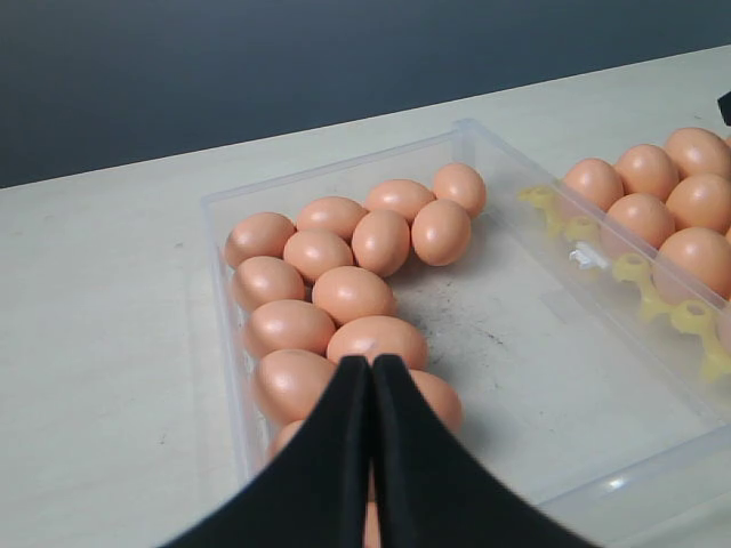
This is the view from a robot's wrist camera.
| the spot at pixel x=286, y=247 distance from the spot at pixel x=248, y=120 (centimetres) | 59.0 |
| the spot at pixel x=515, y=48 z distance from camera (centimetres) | 99.4 |
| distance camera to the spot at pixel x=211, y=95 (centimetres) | 88.4 |
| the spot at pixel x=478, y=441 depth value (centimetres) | 29.7 |
